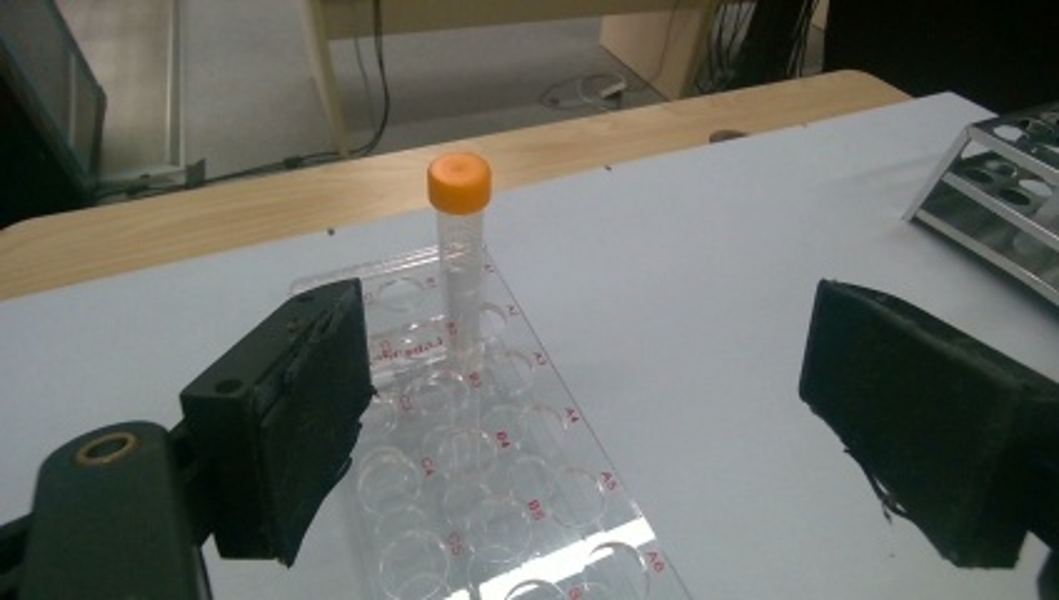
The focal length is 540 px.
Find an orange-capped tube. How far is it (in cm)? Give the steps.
Position in the image: (458, 173)
Edges: (459, 153), (459, 371)
Span in the image = 371 - 153 = 218 px
True span: about 7.4 cm
Distance from the camera = focal length * true span / span in the image = 540 * 7.4 / 218 = 18.3 cm
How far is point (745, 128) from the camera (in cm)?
49.7
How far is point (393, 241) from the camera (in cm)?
33.0
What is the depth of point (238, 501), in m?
0.067
